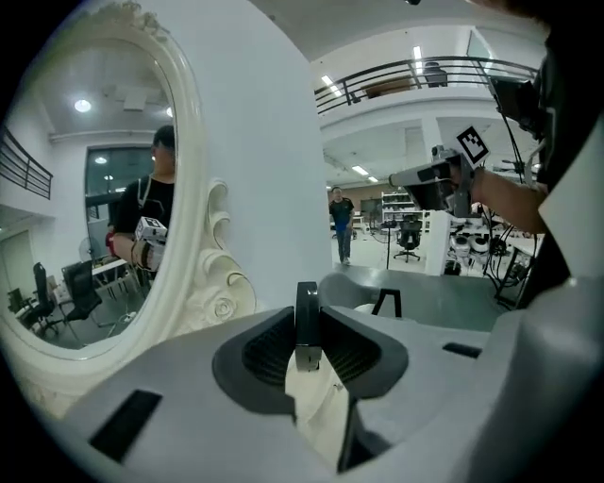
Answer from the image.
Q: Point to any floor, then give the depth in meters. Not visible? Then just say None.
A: x=372, y=253, 3.4 m
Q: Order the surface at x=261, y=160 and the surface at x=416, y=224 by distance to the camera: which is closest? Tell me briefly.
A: The surface at x=261, y=160, it seems.
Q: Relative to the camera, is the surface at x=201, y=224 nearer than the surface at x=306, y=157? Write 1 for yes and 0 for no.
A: 1
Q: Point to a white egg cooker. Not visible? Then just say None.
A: None
